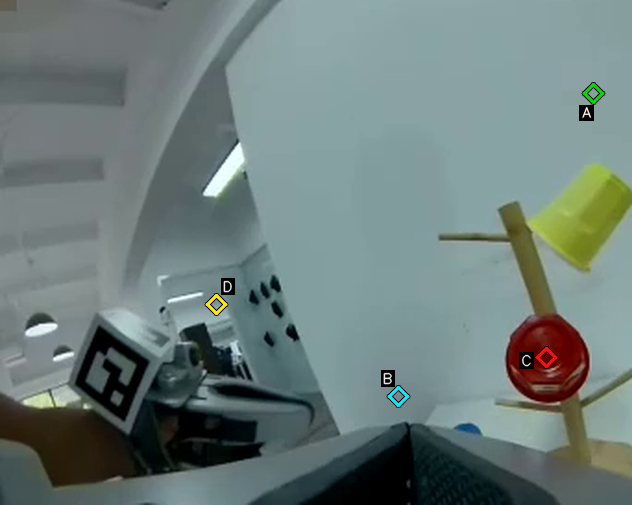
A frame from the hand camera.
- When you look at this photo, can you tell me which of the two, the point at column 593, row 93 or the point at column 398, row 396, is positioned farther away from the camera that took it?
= point at column 398, row 396
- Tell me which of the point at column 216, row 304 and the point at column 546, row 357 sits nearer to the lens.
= point at column 546, row 357
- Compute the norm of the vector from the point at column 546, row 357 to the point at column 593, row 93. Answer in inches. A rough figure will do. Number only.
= 20
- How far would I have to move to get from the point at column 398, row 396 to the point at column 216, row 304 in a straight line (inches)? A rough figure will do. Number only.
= 183
